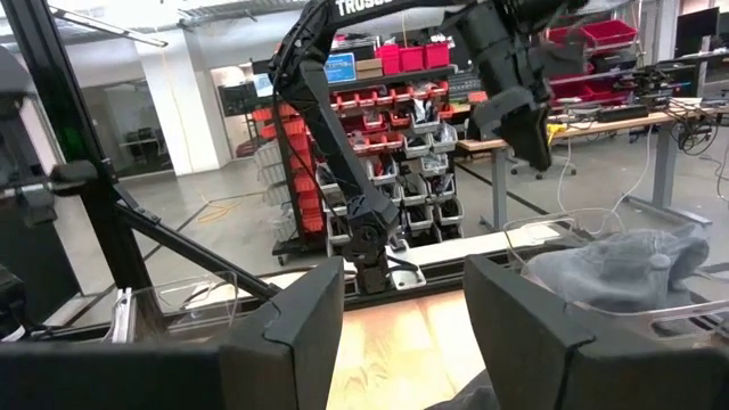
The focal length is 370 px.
Q1. Tell me if the spot at pixel (x=304, y=251) is farther away than the spot at pixel (x=376, y=50). Answer yes or no.
A1. Yes

Q2. In this photo, does the spot at pixel (x=346, y=254) lie less than 800 mm from the point the shot was taken from? Answer yes or no.
A2. Yes

Q3. What's the camera depth reading for the spot at pixel (x=427, y=377) (mm)? Roughly is fine.
A3. About 427 mm

Q4. Depth-wise, the spot at pixel (x=83, y=136) or the spot at pixel (x=393, y=51): which comes first?
A4. The spot at pixel (x=83, y=136)

